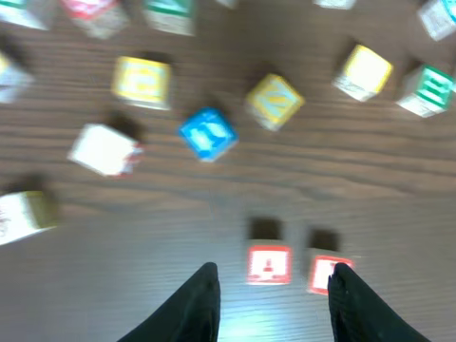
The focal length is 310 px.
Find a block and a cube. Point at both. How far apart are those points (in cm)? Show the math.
Block: pixel (207, 132), depth: about 23.4 cm
Cube: pixel (275, 101), depth: about 24.3 cm
Difference across the image: about 5.7 cm
Depth difference = 24.3 - 23.4 = 0.9 cm
Distance = sqrt(difference across the image^2 + depth difference^2) = sqrt(5.7^2 + 0.9^2) = 5.8 cm
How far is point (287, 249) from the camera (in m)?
0.240
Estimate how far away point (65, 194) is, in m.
0.245
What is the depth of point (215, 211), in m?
0.262
